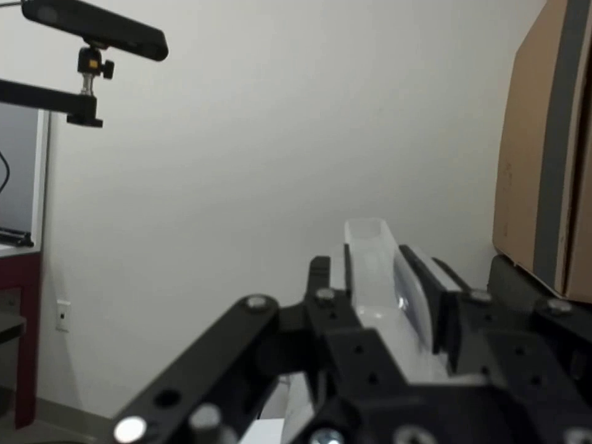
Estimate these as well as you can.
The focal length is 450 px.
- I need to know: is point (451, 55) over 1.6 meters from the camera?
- Nope
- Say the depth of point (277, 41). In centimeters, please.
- 120.5 centimeters
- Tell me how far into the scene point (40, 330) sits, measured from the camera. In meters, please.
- 1.452 meters
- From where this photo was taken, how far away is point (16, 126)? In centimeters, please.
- 135.8 centimeters
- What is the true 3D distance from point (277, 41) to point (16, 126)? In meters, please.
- 0.829 meters
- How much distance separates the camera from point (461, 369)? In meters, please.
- 0.123 meters
